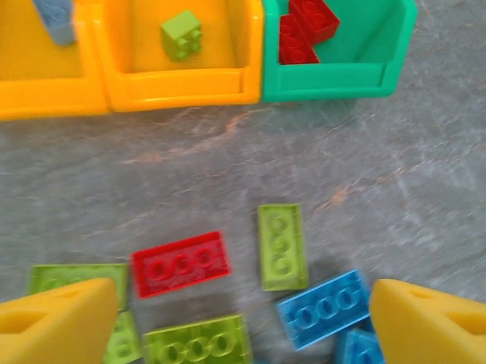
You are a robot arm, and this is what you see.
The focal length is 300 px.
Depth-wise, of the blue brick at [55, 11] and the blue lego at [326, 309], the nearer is the blue lego.
